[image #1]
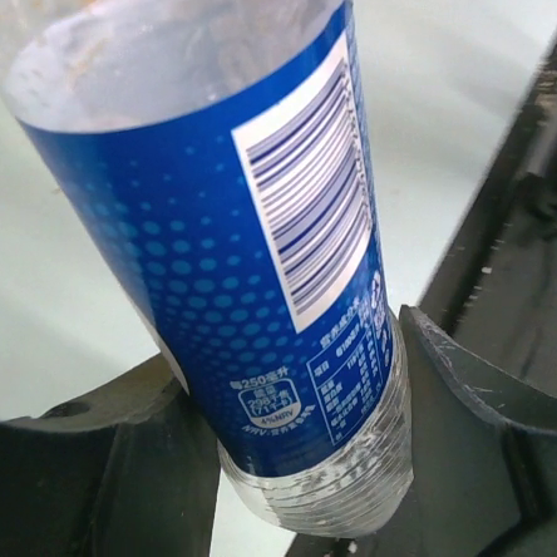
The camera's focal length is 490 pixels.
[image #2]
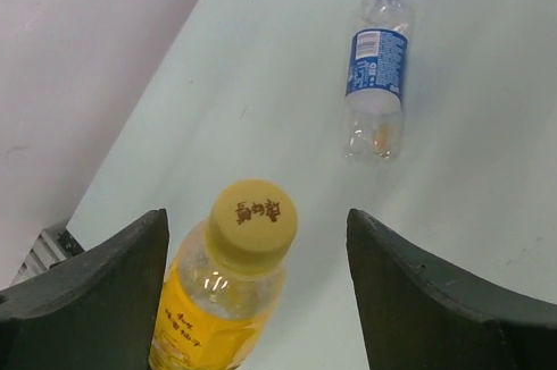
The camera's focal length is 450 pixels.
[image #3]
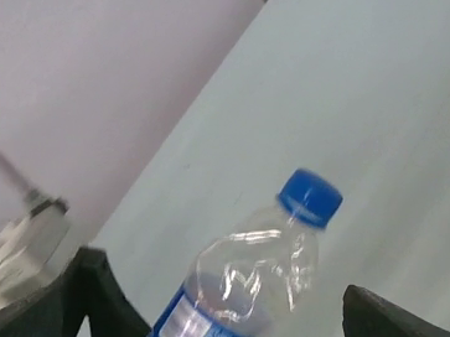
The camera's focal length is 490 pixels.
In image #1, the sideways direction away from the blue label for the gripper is right.
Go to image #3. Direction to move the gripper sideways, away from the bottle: left.
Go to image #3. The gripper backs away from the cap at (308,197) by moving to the left.
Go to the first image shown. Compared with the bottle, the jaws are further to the right in the image.
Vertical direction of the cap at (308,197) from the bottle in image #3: up
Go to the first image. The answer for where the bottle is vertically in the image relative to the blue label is up.
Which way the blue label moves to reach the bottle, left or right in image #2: left.
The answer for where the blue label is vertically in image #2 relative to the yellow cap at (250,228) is up.
